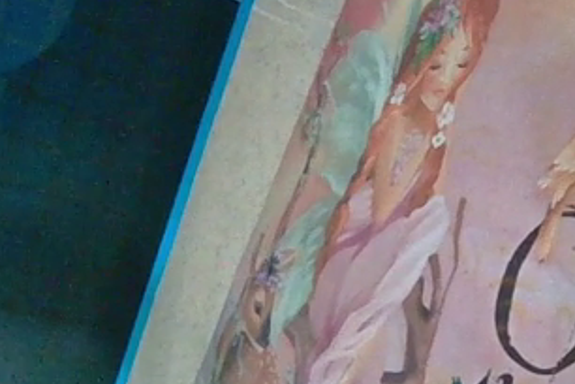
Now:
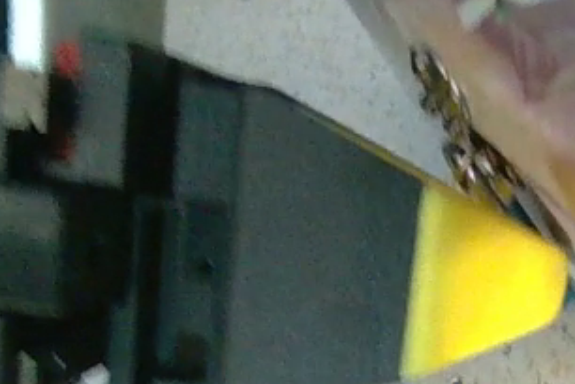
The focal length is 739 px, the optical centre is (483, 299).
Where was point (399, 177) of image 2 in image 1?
out of view
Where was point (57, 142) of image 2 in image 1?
out of view
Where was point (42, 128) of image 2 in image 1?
out of view
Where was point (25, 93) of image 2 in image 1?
out of view
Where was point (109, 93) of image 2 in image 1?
out of view
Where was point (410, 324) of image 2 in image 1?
out of view
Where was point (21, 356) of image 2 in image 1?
out of view
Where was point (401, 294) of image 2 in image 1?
out of view
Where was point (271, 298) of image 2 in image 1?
out of view
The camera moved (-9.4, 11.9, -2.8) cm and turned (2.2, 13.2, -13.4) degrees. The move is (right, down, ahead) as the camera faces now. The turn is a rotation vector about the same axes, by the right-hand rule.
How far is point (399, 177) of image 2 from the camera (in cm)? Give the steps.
Match in image 1: out of view, so can't triangulate
Estimated depth ~ 12.6 cm
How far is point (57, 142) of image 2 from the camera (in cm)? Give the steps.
Match in image 1: out of view, so can't triangulate
Estimated depth ~ 11.9 cm
